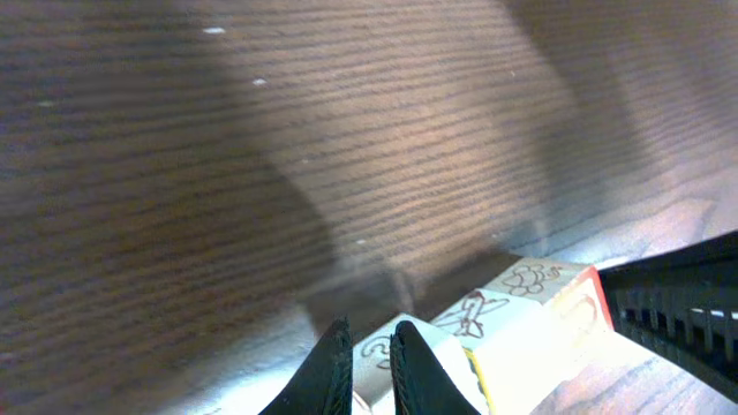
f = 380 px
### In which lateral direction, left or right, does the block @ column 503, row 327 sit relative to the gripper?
right

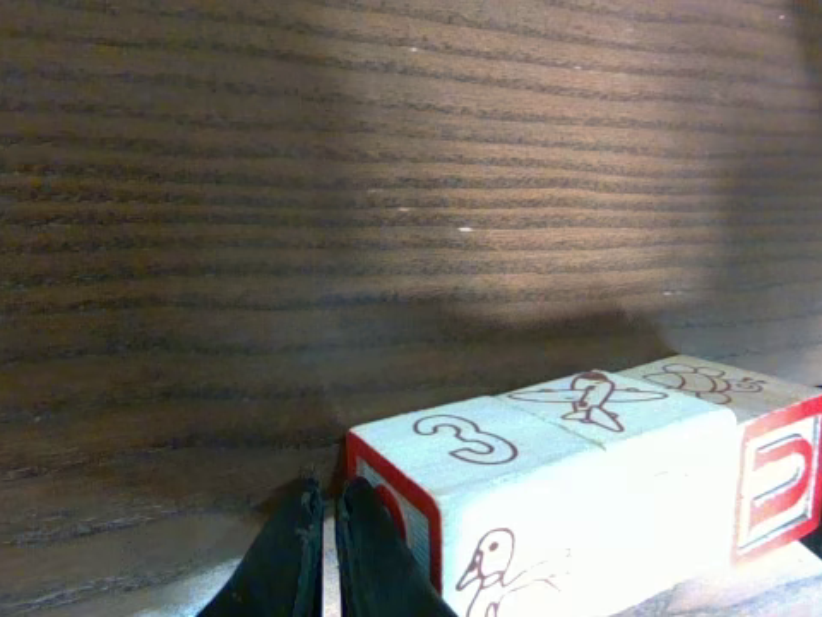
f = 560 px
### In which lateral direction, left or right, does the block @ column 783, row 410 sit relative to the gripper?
right

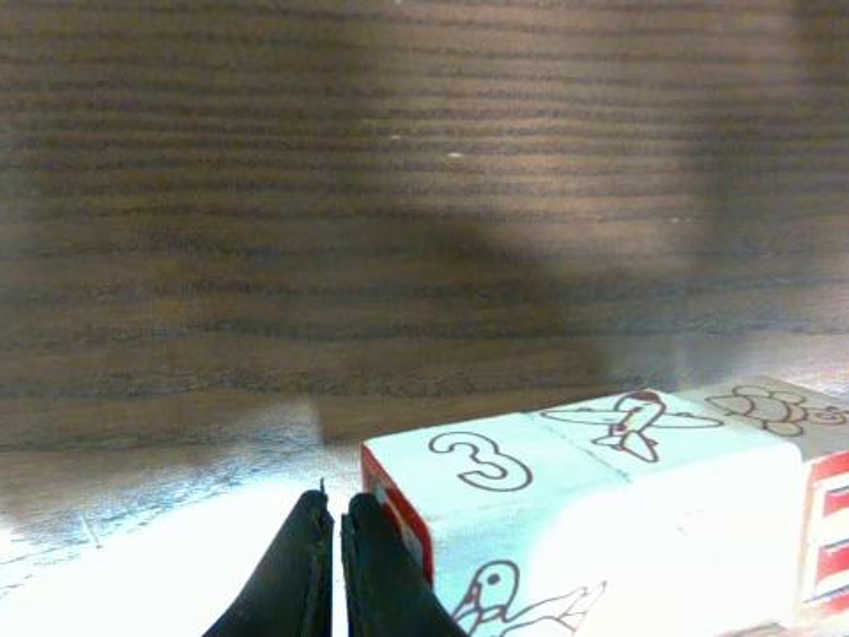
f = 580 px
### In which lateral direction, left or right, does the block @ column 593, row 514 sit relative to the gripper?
right

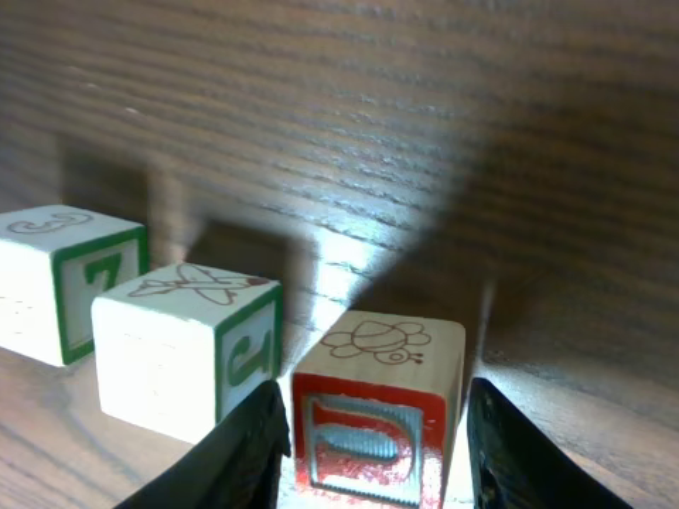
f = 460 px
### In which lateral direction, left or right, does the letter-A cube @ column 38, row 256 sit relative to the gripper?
left

